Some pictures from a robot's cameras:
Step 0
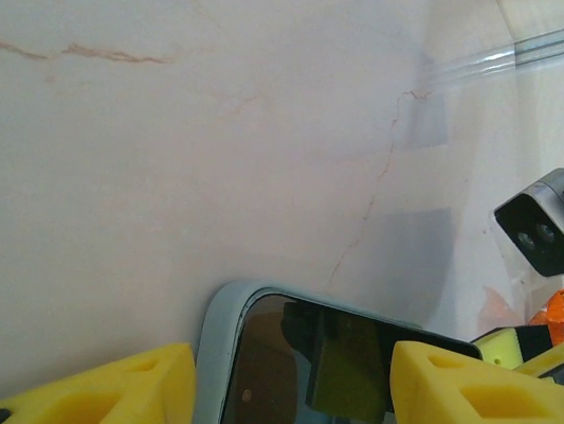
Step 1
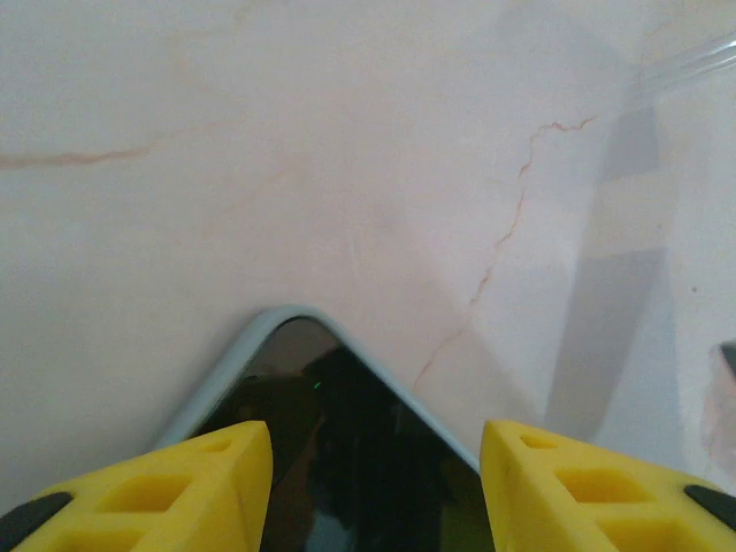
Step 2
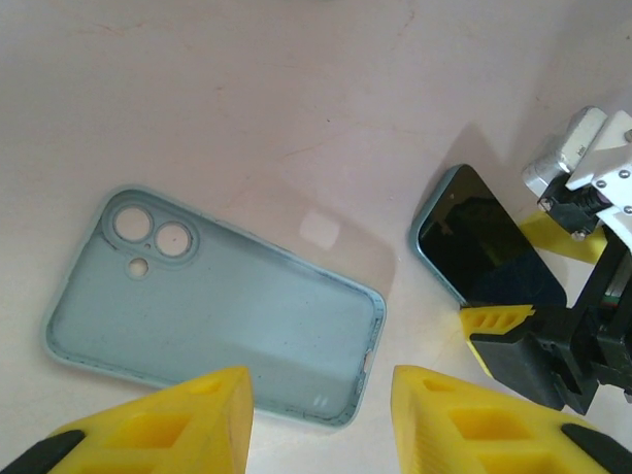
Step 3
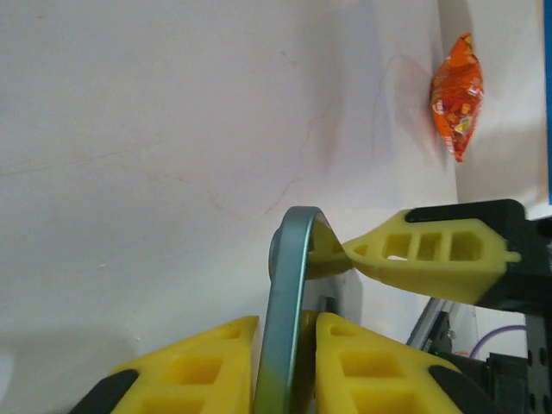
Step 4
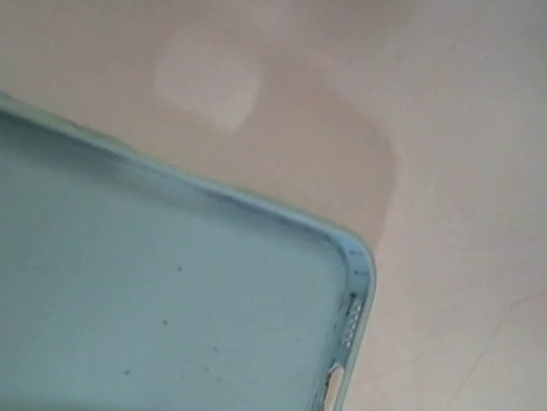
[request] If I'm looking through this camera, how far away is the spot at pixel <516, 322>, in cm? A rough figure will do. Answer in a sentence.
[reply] From the viewpoint of this photo, the spot at pixel <516, 322> is 17 cm away.
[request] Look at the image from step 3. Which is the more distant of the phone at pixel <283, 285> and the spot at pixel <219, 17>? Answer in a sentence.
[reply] For the phone at pixel <283, 285> versus the spot at pixel <219, 17>, the deeper object is the spot at pixel <219, 17>.
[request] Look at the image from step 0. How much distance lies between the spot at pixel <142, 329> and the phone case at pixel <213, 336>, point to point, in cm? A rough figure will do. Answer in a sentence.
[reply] The Euclidean distance from the spot at pixel <142, 329> to the phone case at pixel <213, 336> measures 2 cm.
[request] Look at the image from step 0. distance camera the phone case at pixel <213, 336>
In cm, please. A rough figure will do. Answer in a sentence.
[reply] The camera sees the phone case at pixel <213, 336> at a depth of 11 cm.
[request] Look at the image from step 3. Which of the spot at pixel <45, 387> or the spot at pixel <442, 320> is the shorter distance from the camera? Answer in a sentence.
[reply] Between the spot at pixel <45, 387> and the spot at pixel <442, 320>, the one that comes first in depth is the spot at pixel <45, 387>.
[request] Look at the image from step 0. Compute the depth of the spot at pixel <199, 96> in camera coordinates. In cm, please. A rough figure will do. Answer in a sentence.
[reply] Seen from the camera, the spot at pixel <199, 96> lies at a depth of 12 cm.
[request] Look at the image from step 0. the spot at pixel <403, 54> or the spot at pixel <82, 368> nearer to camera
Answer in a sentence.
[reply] When the spot at pixel <403, 54> and the spot at pixel <82, 368> are compared by distance to the camera, the closer is the spot at pixel <82, 368>.
